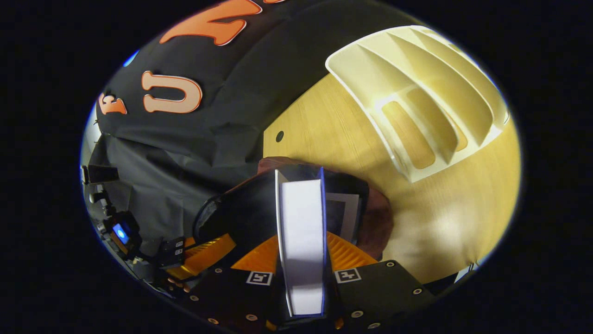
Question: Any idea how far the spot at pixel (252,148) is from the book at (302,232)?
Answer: roughly 70.4 cm

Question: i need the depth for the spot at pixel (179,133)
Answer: roughly 47.5 cm

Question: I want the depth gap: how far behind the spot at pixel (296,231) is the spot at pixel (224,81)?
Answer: roughly 25.6 cm

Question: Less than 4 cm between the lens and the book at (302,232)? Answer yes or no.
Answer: no

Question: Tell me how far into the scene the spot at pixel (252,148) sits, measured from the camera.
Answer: roughly 74.0 cm

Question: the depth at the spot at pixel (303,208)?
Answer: roughly 10.7 cm

